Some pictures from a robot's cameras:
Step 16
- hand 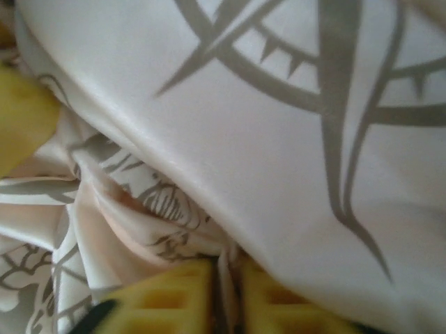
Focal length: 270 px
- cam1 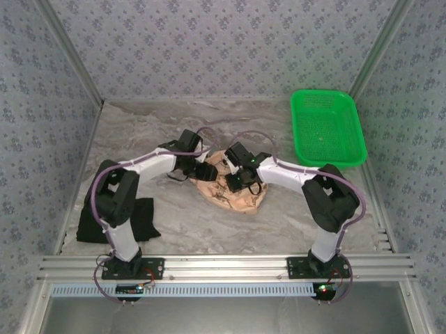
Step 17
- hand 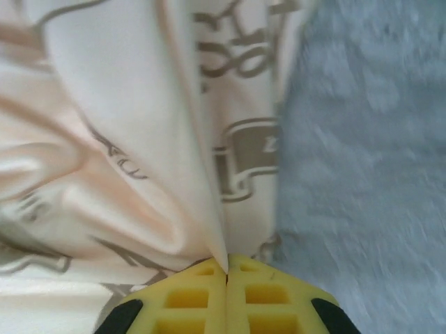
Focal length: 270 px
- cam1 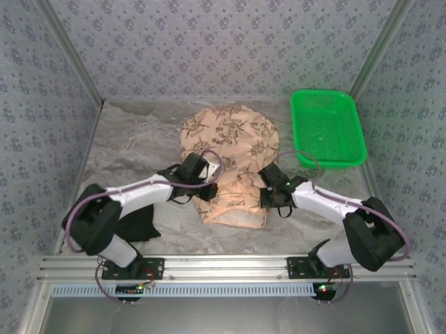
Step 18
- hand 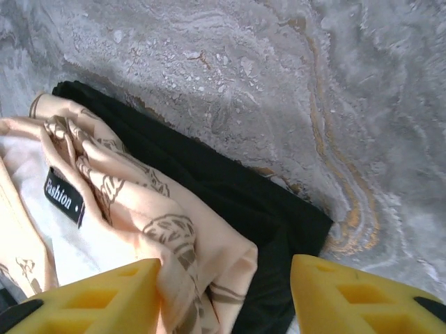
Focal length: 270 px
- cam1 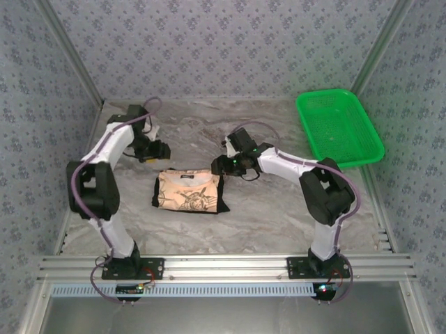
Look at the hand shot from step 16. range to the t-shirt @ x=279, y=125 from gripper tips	5.8 cm
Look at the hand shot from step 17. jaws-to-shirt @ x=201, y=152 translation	0.8 cm left / 3.8 cm up / 1.4 cm forward
